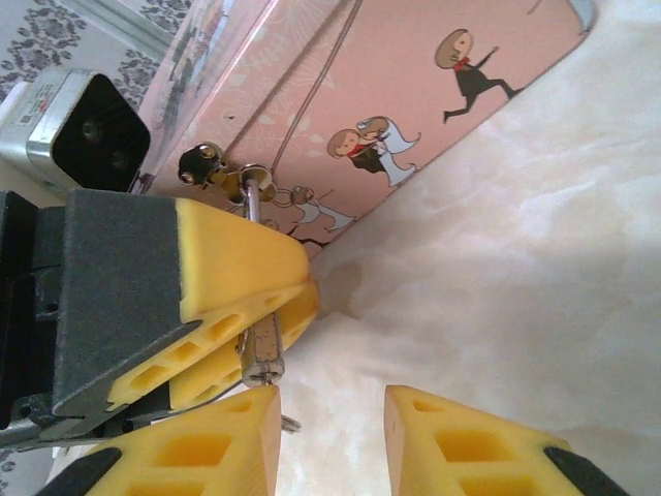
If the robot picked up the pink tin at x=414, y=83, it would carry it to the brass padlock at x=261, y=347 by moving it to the left in the frame.
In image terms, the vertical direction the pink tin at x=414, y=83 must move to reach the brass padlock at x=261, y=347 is down.
